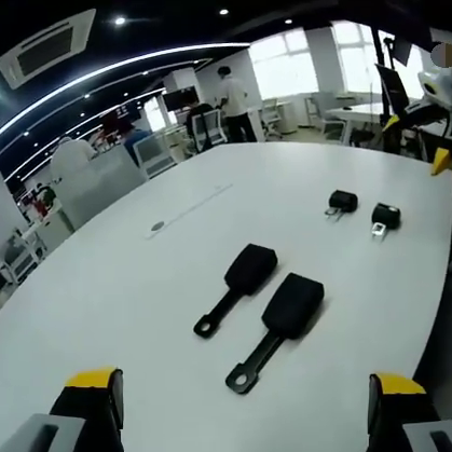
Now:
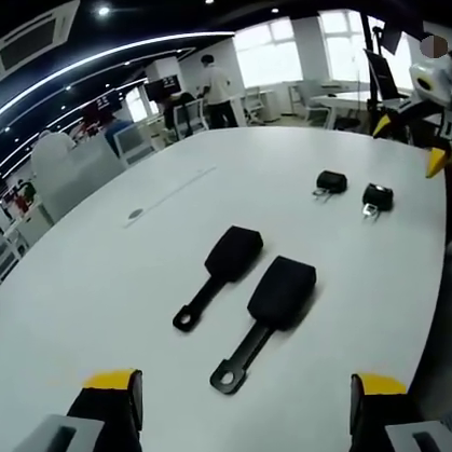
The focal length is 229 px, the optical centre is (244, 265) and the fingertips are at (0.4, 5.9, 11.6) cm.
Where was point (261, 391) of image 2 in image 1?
[273, 392]
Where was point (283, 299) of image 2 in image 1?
[293, 311]
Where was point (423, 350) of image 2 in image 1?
[419, 361]
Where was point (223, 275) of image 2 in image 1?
[241, 289]
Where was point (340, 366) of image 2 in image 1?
[347, 373]
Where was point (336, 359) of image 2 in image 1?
[343, 367]
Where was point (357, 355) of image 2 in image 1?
[360, 363]
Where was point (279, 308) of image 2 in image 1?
[290, 319]
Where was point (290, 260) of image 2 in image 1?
[301, 277]
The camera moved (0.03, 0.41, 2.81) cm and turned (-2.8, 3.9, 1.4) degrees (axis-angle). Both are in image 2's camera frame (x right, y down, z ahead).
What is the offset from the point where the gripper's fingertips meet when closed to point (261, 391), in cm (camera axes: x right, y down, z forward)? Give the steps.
Match in image 1: (273, 392)
Lens distortion: too large to triangulate
Depth by eye ~ 18.8 cm
Right of the camera ~ 1.6 cm
Down from the camera ~ 11.5 cm
Offset = (right, down, depth) - fingertips = (1.6, 11.5, 18.8) - (0.4, 5.9, 11.6) = (1.2, 5.6, 7.2) cm
Between the fingers? no
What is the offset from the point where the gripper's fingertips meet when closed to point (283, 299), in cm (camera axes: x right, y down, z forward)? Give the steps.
Match in image 1: (293, 311)
Lens distortion: small
With the camera's turn undone = (293, 311) rotated by (2.8, -3.9, -1.4) degrees = (278, 298)
Disparity in x = 278 - 283 = -5 px, too small to triangulate
Depth by eye ~ 22.1 cm
Right of the camera = (x - centre x) * depth / focal length = (283 - 244) * 22.1 / 229 = 3.8 cm
Down from the camera = (y - centre y) * depth / focal length = (299 - 265) * 22.1 / 229 = 3.3 cm
Offset = (right, down, depth) - fingertips = (3.8, 3.3, 22.1) - (0.4, 5.9, 11.6) = (3.4, -2.6, 10.5) cm
Between the fingers? no
